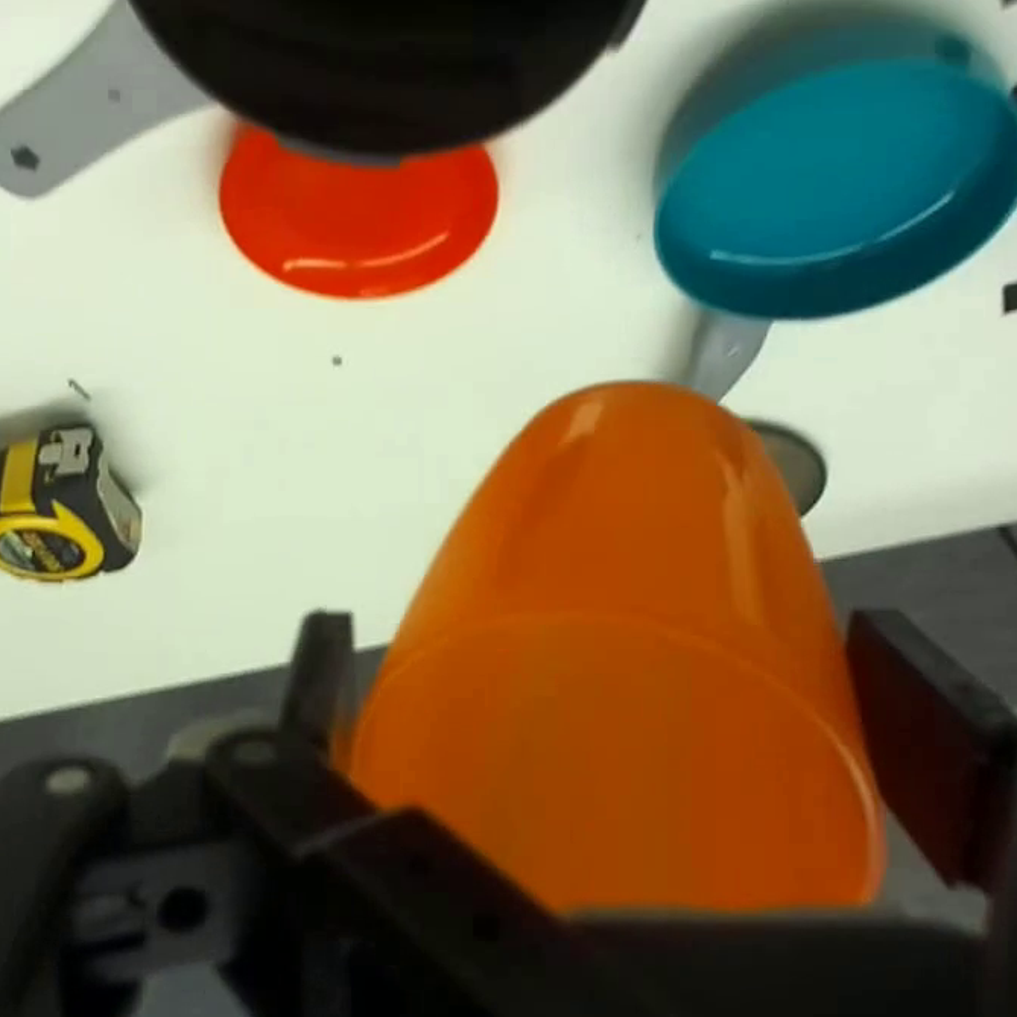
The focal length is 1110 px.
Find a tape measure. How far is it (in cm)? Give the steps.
Location: (55, 503)
Edge pixels: (18, 443), (78, 580)
Apparent size = sqrt((78 - 18)^2 + (580 - 443)^2) = 150 px
Actual size: about 7.1 cm
Depth = focal length * actual size / apparent size = 1110 * 7.1 / 150 = 52.5 cm
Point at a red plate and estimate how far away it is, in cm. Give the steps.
Location: (356, 221)
Edge pixels: (217, 204), (490, 230)
Apparent size = sqrt((490 - 217)^2 + (230 - 204)^2) = 274 px
Actual size: about 9.7 cm
Depth = focal length * actual size / apparent size = 1110 * 9.7 / 274 = 39.3 cm
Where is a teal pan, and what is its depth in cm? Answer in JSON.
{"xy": [839, 180], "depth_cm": 38.3}
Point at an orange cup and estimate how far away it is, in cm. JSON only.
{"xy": [619, 500], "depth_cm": 15.9}
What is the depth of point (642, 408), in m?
0.180
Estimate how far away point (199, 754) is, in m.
0.120
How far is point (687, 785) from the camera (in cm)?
18.2
